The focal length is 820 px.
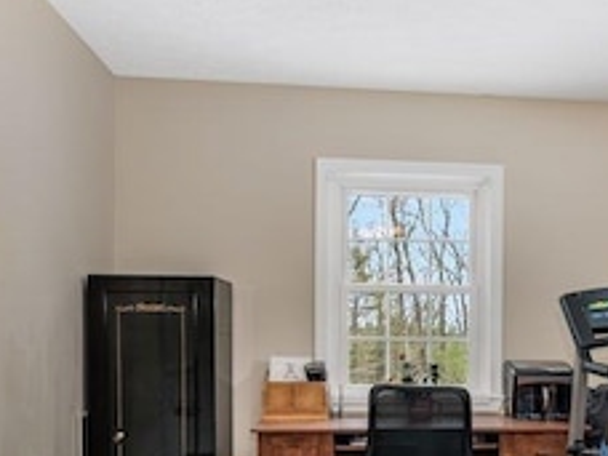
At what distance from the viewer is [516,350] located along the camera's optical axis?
4.62 m

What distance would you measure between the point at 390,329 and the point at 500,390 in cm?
73

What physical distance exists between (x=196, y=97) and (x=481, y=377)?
2258 mm

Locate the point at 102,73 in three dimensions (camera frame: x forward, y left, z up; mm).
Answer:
(4637, 992, 787)

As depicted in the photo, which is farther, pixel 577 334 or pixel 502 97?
pixel 502 97

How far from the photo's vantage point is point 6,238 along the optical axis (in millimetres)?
3357

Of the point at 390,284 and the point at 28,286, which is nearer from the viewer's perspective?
the point at 28,286

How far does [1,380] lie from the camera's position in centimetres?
330

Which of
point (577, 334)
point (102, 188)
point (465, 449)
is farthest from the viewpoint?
point (102, 188)

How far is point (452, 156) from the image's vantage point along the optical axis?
473 centimetres

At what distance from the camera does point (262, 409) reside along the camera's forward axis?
175 inches

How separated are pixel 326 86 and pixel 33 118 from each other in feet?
5.51

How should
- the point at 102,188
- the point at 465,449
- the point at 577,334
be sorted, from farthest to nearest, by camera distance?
the point at 102,188, the point at 465,449, the point at 577,334

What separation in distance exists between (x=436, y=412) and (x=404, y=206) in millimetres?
1432

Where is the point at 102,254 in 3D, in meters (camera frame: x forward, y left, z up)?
(4.54, 0.99, -0.15)

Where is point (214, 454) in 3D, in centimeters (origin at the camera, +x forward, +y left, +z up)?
(412, 41, -112)

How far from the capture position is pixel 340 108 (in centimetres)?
478

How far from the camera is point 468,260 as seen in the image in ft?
15.7

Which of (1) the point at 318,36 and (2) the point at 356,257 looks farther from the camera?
(2) the point at 356,257

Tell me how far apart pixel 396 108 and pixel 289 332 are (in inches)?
55.7

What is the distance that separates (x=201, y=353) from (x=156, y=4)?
1.59 metres

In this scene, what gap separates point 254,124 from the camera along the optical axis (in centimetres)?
480

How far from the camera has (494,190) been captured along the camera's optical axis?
4695mm
